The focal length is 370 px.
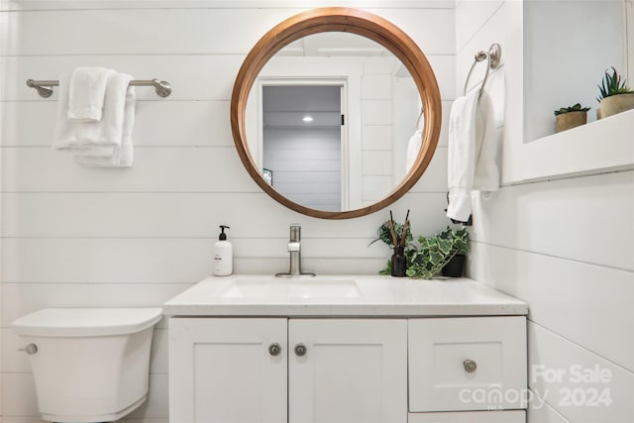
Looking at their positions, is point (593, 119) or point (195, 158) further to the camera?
point (195, 158)

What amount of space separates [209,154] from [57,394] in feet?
3.32

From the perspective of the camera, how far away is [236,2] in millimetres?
1498

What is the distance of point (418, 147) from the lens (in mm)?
1495

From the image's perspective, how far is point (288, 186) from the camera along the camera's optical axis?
145 centimetres

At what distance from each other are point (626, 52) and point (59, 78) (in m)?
1.77

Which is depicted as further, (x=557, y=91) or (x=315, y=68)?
(x=315, y=68)

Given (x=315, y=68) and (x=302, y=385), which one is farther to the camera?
(x=315, y=68)

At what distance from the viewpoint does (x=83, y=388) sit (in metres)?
1.27

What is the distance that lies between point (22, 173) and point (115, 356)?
2.81 feet

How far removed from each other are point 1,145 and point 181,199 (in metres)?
0.77

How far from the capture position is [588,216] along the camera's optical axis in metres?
0.79

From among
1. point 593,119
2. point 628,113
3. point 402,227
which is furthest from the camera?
point 402,227

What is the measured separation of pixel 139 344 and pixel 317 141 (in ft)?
3.35

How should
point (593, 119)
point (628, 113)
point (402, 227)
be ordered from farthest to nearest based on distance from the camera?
point (402, 227), point (593, 119), point (628, 113)

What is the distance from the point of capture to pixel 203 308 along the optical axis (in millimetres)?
1008

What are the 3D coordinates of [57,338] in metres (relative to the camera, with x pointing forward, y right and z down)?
(1.25, -0.89, 0.43)

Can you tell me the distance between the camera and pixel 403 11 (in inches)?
59.4

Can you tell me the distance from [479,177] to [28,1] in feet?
6.24

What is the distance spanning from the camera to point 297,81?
147cm

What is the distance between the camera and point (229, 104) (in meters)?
1.50

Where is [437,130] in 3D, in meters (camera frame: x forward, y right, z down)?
(1.47, 0.48, -0.33)

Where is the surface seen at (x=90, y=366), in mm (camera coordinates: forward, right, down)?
(1264, -783, 534)
